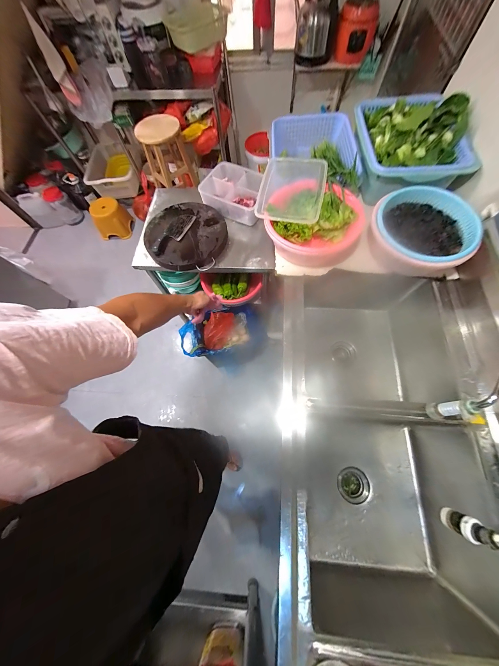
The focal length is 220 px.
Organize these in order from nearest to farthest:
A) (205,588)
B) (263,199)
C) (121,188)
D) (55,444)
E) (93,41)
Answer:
(55,444)
(263,199)
(205,588)
(93,41)
(121,188)

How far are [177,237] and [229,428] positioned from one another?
110.7 cm

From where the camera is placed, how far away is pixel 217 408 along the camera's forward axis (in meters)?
1.435

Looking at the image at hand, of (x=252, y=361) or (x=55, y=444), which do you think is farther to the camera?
(x=252, y=361)

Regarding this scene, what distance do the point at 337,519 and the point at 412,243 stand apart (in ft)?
3.245

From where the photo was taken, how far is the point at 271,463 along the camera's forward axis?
1.233 m

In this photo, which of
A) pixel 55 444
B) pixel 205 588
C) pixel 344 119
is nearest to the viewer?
pixel 55 444

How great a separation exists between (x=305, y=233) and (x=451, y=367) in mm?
632

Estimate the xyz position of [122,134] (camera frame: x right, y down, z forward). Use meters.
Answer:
(-0.963, -1.507, 1.679)

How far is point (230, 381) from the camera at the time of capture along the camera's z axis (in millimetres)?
1471

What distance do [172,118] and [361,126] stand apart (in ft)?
4.201

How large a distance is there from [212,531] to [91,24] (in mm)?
2945

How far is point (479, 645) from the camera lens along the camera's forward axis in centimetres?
47.0

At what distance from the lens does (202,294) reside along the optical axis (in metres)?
0.711

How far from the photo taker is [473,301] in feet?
2.421

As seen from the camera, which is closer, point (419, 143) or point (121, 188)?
point (419, 143)

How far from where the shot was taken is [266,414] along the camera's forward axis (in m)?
1.370

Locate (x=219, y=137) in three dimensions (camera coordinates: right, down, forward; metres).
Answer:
(-0.220, -1.421, 1.608)

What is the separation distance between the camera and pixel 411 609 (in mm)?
563

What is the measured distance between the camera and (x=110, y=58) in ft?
4.736

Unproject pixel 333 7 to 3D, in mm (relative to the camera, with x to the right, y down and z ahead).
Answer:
(485, -1876, 1278)

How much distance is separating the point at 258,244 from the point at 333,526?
1.088m
